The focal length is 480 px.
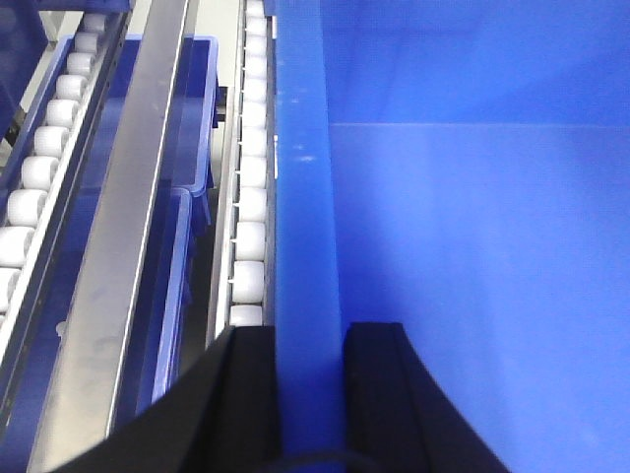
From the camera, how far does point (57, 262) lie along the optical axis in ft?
1.320

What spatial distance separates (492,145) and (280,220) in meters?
0.245

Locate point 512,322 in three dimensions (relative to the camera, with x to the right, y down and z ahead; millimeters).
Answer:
(120, 62, 281)

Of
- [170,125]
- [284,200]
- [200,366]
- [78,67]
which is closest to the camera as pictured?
[200,366]

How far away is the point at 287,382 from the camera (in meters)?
0.096

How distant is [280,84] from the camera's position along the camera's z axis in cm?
16.0

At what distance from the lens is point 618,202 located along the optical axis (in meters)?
0.323

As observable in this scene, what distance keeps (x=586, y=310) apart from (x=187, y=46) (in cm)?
38.8

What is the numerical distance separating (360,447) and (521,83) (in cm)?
29.0

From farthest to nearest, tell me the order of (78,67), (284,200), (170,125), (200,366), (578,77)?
(78,67) > (170,125) > (578,77) > (284,200) > (200,366)

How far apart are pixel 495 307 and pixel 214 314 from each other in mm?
190

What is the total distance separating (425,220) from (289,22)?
174 millimetres

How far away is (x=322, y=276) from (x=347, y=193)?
201 mm

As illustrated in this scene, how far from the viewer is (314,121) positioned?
0.149 meters

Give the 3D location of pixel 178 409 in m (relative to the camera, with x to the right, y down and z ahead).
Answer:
(-0.020, 0.031, 0.079)

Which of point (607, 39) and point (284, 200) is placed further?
point (607, 39)

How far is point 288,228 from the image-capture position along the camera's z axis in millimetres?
123

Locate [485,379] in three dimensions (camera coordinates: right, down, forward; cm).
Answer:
(9.7, 8.7, 25.9)

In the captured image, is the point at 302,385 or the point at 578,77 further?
the point at 578,77

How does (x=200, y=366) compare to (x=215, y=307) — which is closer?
(x=200, y=366)

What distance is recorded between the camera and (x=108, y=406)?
259mm

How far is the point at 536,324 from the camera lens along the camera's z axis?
0.922 ft

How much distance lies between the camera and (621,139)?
34.1 cm
